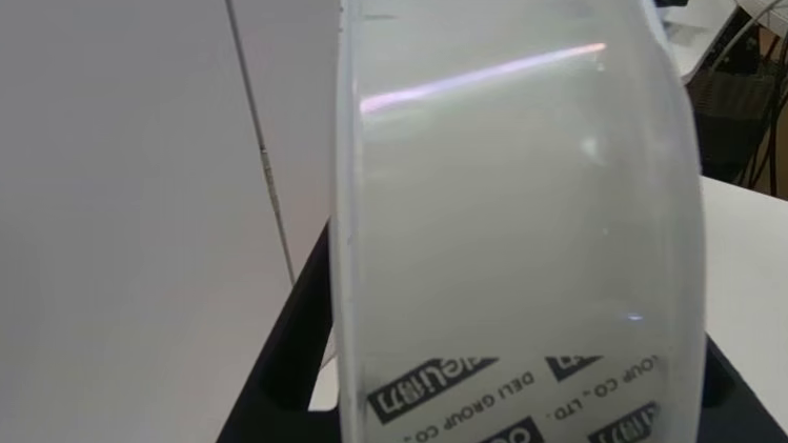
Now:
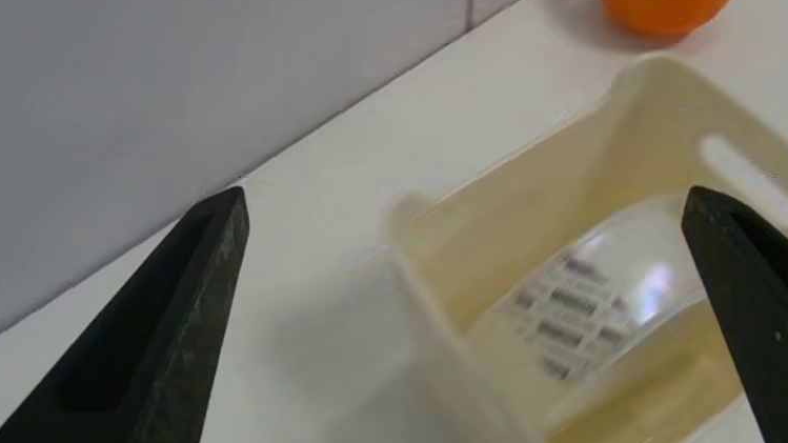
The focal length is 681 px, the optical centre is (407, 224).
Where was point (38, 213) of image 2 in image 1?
out of view
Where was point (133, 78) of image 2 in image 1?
out of view
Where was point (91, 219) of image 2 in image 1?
out of view
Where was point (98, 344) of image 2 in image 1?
on the gripper
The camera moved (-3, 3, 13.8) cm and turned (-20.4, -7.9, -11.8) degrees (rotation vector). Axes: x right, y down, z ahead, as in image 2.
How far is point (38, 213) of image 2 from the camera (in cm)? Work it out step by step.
Match in image 1: out of view, so can't triangulate
Estimated depth ≈ 29.7 cm
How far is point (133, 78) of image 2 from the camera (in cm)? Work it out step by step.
Match in image 1: out of view, so can't triangulate
Estimated depth ≈ 28.4 cm
